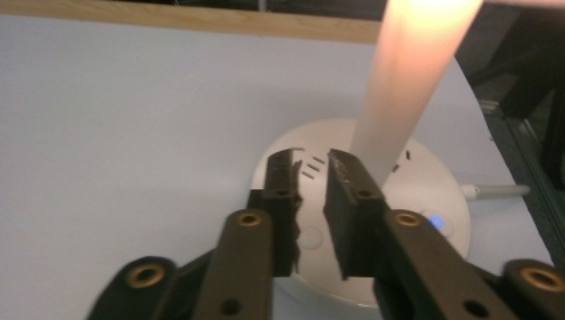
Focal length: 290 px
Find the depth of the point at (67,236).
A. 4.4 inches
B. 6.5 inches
B.
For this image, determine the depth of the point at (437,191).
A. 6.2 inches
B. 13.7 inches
A.
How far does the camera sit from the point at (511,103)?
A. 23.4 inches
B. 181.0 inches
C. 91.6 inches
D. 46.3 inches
D.
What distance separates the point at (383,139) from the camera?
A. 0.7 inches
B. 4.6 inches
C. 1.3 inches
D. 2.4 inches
B.
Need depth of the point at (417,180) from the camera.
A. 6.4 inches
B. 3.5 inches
A.
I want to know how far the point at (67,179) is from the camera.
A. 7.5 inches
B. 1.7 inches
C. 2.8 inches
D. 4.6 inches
A.
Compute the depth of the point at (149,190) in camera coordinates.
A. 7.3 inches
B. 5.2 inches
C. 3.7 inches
A.
